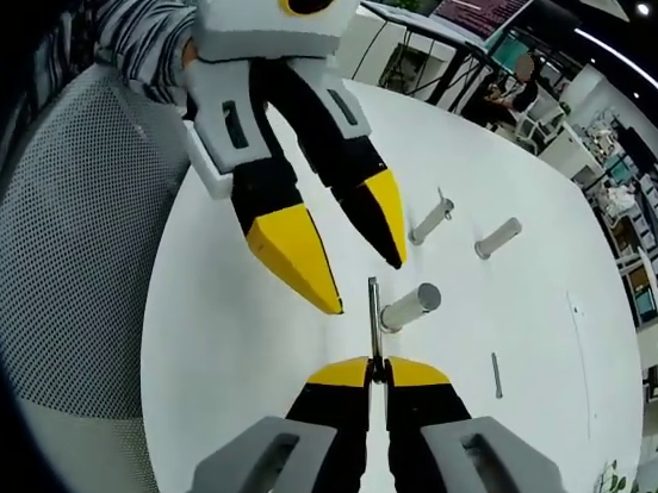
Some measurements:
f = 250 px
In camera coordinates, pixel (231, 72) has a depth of 8.8 cm.
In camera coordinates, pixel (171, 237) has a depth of 19.9 cm.
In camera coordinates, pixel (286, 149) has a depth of 28.4 cm.
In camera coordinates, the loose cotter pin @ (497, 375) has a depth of 19.4 cm.
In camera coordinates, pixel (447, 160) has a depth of 35.8 cm.
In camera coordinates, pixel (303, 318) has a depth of 19.4 cm.
